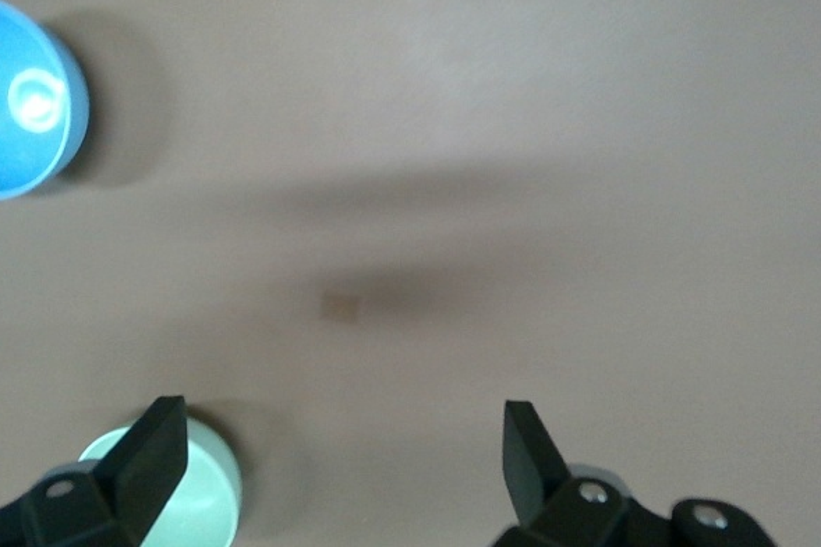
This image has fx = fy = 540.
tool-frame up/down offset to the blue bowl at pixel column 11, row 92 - 12 centimeters up
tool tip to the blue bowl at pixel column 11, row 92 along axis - 26 centimeters
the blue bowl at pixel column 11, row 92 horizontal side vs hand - left
